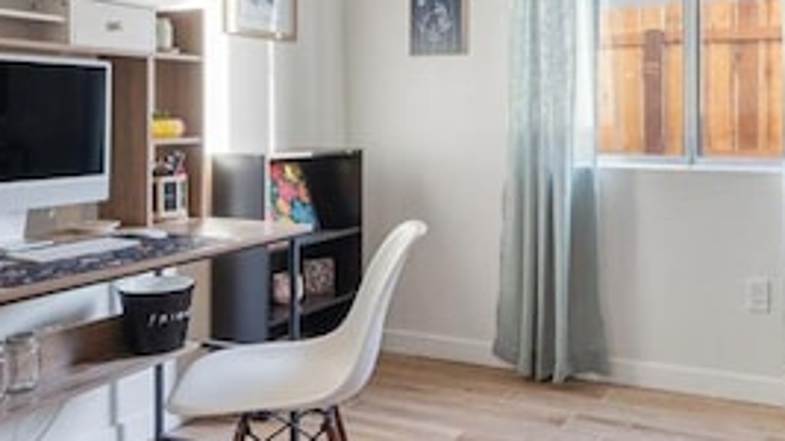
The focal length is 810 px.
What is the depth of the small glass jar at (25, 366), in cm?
207.0
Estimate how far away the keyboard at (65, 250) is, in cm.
212.7
